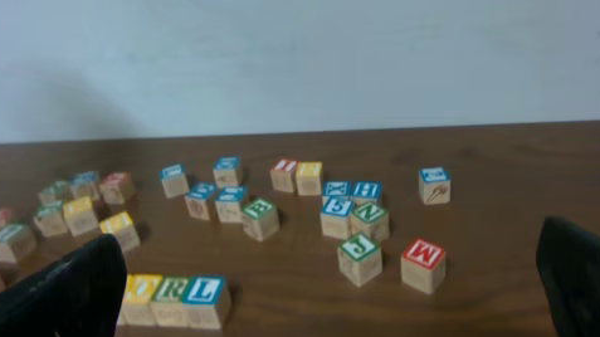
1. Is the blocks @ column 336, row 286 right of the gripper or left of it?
In this image, the blocks @ column 336, row 286 sit on the gripper's right.
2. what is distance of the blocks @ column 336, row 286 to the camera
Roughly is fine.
From the look of it, the blocks @ column 336, row 286 are 379 mm from the camera.
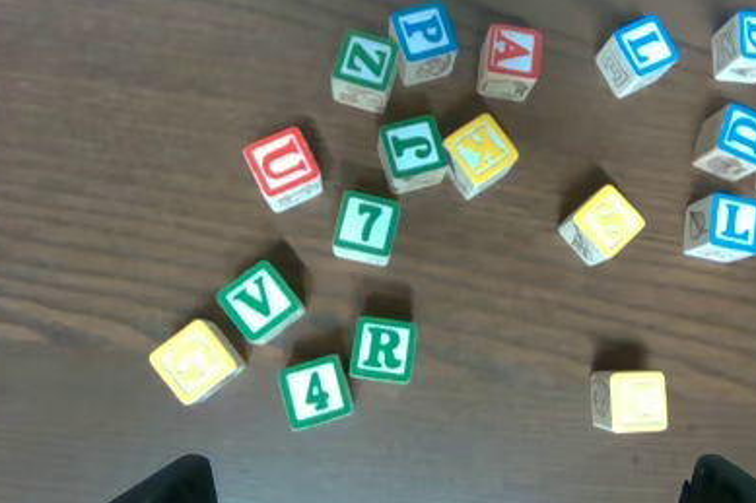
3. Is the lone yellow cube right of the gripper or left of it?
In this image, the lone yellow cube sits on the gripper's right.
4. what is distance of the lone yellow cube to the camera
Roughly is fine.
From the look of it, the lone yellow cube is 324 mm from the camera.
